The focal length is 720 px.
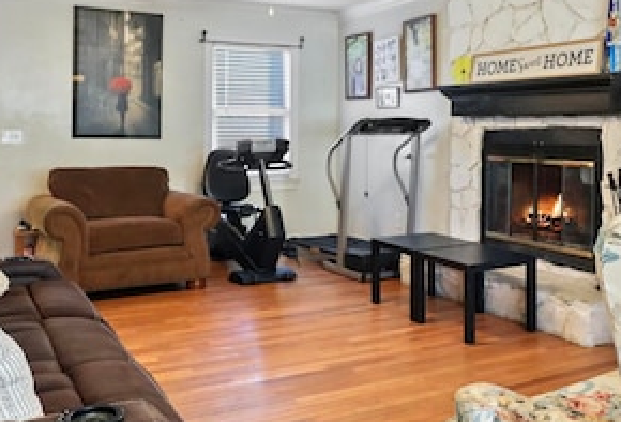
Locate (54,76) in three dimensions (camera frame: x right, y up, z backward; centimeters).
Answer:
(-208, 112, -598)

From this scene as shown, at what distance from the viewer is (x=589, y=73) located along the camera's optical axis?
13.5 ft

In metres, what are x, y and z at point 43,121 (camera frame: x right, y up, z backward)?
(-2.16, 0.75, -6.01)

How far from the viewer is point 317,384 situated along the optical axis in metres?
3.47

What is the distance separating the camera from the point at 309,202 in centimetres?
718

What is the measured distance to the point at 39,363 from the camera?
2.29 meters

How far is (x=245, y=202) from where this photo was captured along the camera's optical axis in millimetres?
6741

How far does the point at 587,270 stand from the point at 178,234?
9.41 ft

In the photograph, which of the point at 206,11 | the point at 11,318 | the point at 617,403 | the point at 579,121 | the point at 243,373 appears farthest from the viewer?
the point at 206,11

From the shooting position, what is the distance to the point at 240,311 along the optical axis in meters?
4.84

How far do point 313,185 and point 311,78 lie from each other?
3.46 feet

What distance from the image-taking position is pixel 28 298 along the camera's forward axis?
3.07 meters

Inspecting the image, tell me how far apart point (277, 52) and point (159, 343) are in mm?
3614

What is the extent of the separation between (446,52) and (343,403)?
129 inches

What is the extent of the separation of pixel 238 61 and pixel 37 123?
1.86 meters

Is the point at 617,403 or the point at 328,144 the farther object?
the point at 328,144

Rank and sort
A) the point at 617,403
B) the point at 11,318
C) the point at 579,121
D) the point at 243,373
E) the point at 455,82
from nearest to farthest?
the point at 617,403 < the point at 11,318 < the point at 243,373 < the point at 579,121 < the point at 455,82

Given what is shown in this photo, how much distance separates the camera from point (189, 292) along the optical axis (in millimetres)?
5463

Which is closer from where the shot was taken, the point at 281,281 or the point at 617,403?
the point at 617,403

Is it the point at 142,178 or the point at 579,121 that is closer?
the point at 579,121

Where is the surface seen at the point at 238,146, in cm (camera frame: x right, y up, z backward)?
(-59, 55, -605)

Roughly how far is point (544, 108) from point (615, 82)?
0.62 m

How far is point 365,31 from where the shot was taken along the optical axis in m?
6.68
